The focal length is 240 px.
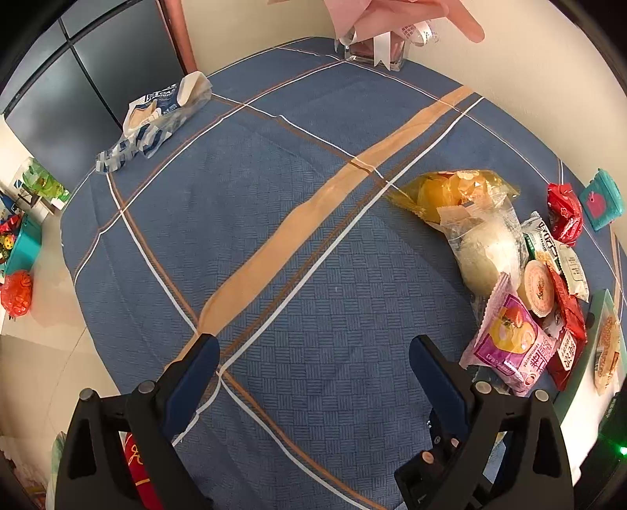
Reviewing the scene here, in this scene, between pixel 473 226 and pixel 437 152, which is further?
pixel 437 152

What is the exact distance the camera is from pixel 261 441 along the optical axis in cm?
13.6

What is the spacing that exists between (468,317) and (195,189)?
0.918 ft

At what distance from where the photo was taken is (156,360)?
0.16 metres

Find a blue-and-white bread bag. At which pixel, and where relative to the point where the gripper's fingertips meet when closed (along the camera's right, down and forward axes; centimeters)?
[156, 117], offset (-22.0, -24.9, 10.5)

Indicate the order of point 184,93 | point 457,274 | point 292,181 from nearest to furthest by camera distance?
point 457,274
point 292,181
point 184,93

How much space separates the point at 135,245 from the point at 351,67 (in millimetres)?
427

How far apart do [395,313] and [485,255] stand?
7.8cm

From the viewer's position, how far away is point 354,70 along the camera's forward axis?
0.991ft

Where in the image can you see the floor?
(60, 288)

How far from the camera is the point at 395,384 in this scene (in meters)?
0.15

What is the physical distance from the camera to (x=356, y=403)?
14.5cm

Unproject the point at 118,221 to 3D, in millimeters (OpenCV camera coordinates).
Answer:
(-230, -57, 213)

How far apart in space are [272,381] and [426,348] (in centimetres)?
10.9

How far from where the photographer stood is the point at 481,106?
0.27 metres

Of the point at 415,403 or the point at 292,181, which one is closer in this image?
the point at 415,403

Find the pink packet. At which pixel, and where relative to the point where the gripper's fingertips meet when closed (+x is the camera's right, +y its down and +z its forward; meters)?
[505, 345], offset (0.123, 0.014, -0.019)

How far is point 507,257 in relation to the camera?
131 millimetres

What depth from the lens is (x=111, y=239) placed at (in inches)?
8.09

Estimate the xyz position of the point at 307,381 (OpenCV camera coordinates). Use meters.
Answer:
(-0.004, 0.077, 0.152)
